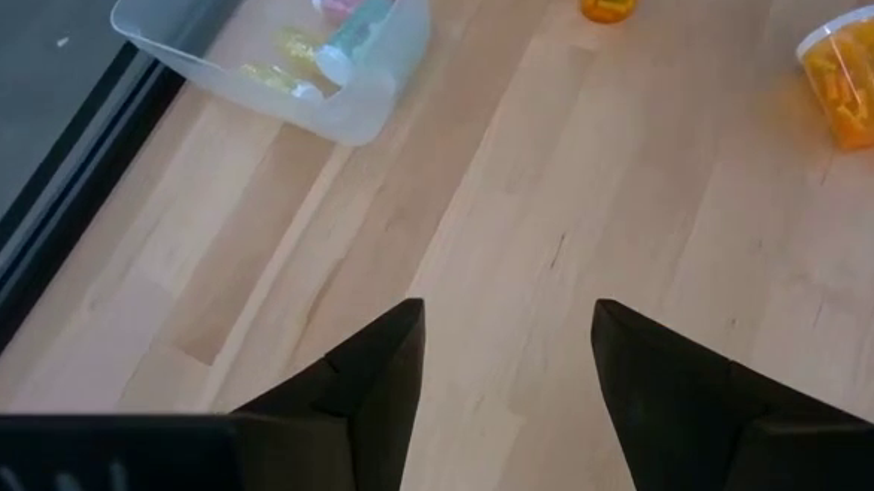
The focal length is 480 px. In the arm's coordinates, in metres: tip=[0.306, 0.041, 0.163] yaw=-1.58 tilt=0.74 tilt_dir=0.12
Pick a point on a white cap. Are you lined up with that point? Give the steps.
White cap: at (865, 14)
Going straight down, the gripper lands at: (520, 394)
Offset right in the image ~ 0.198 m
Offset up in the image ~ 0.191 m
Image right, in the arm's axes = (cos(yaw), sin(yaw)) = (cos(-1.58), sin(-1.58)) = (-0.009, -1.000)
Image up, in the arm's axes = (-sin(yaw), cos(yaw)) = (1.000, -0.009)
Move = offset right * image right + offset up * image up = 0.198 * (-0.009, -1.000) + 0.191 * (1.000, -0.009) = (0.189, -0.200) m
Target = tip + move = (0.306, 0.041) + (0.189, -0.200) = (0.495, -0.159) m
Length of the move = sqrt(0.189**2 + (-0.200)**2) = 0.275 m
Lined up (within 0.02 m)? 0.275 >= 0.02, so no
